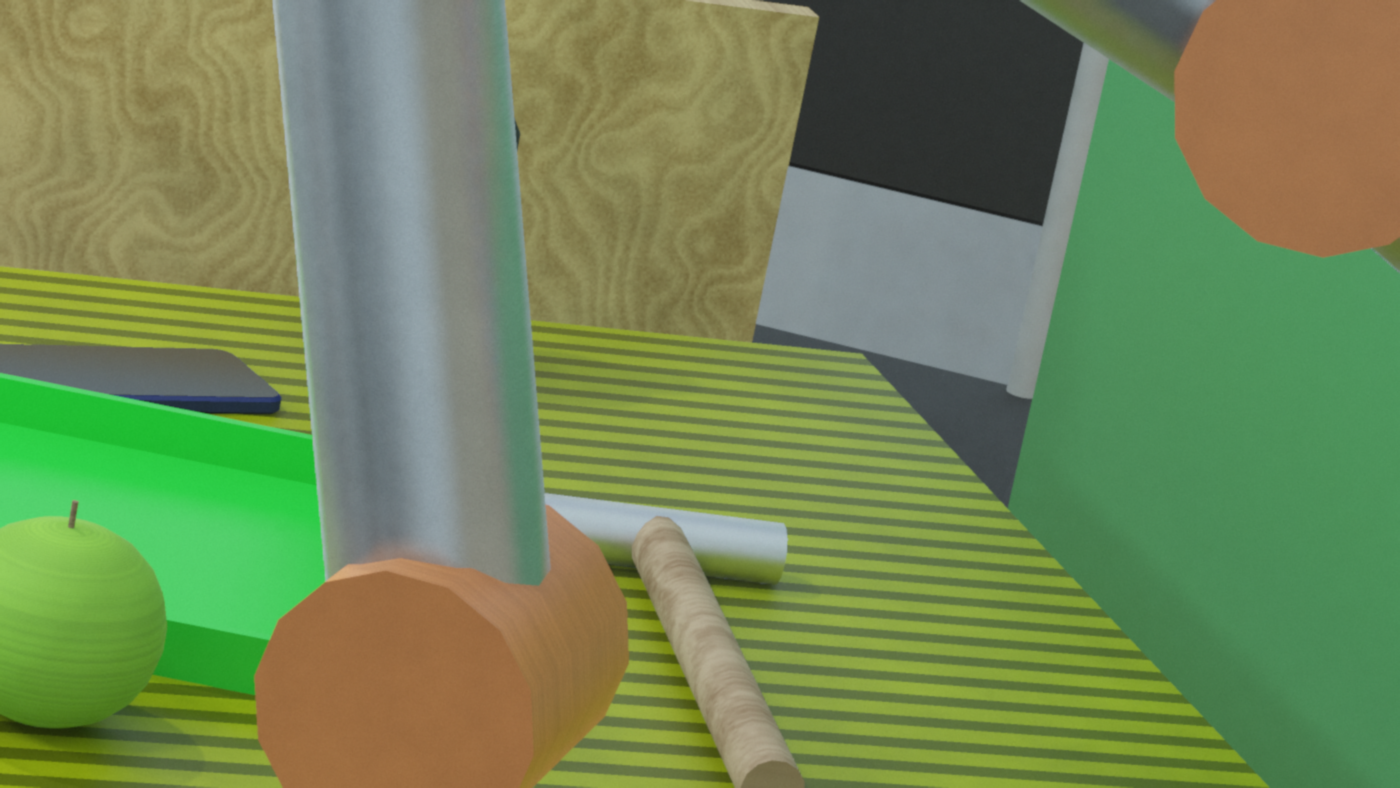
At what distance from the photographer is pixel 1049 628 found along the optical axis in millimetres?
2068

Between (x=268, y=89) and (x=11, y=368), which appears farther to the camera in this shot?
(x=268, y=89)

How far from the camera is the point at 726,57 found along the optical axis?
8.380 feet

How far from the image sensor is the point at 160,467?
6.672 ft

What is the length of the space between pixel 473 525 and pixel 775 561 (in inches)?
23.89

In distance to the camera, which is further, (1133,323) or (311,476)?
(1133,323)

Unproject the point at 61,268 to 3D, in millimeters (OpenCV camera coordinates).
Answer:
(-334, -66, 2490)

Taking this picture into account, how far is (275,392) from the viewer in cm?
214.6

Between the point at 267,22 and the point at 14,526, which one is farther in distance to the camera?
the point at 267,22

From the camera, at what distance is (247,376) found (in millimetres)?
2160

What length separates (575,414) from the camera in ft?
7.312

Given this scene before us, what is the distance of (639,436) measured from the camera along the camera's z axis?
87.22 inches

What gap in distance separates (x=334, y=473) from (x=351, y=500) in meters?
0.011

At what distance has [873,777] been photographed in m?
1.857

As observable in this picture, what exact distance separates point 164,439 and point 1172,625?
0.521 metres

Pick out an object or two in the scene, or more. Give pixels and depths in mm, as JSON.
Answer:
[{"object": "hammer", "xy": [698, 616], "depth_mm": 1922}]

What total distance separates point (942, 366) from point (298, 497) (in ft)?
10.930

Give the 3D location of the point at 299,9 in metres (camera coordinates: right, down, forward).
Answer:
(-0.119, -0.114, 1.413)
